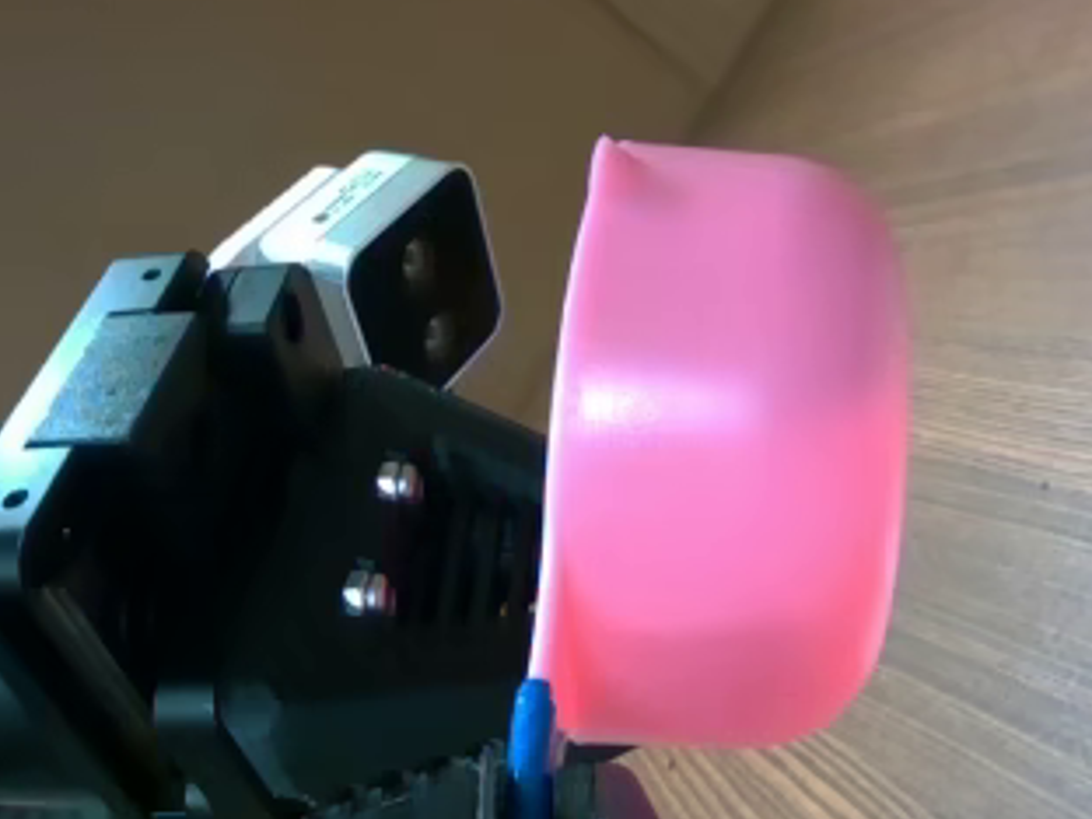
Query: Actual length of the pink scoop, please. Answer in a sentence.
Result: My estimate is 67 mm.
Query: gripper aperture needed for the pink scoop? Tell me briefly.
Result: Just about 37 mm.
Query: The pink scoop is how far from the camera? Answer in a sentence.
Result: It's 114 mm away.
